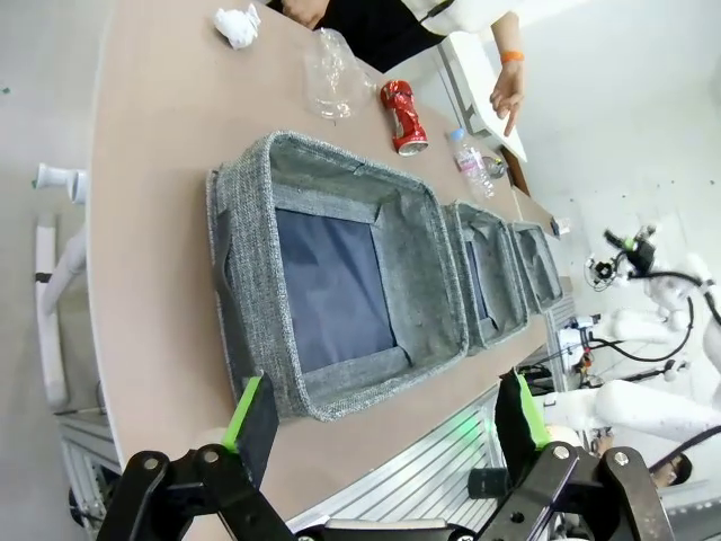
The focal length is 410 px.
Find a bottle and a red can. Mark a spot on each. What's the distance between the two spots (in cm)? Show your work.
Bottle: pixel (466, 154), depth: about 85.4 cm
Red can: pixel (397, 95), depth: about 62.9 cm
Offset in the image plane: about 17.5 cm
Depth offset = 85.4 - 62.9 = 22.5 cm
Distance = sqrt(offset in the image plane^2 + depth offset^2) = sqrt(17.5^2 + 22.5^2) = 28.5 cm
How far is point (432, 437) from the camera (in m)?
0.792
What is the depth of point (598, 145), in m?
3.407
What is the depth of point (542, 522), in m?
0.069
